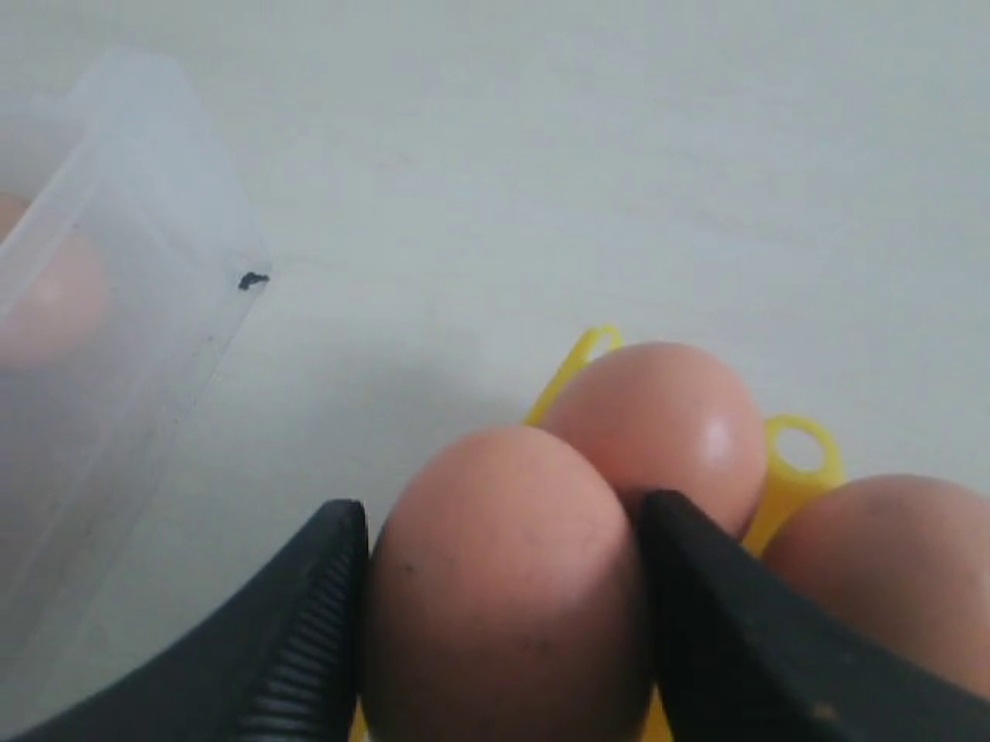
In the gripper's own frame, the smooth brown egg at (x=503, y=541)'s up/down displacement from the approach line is 0.017 m up.
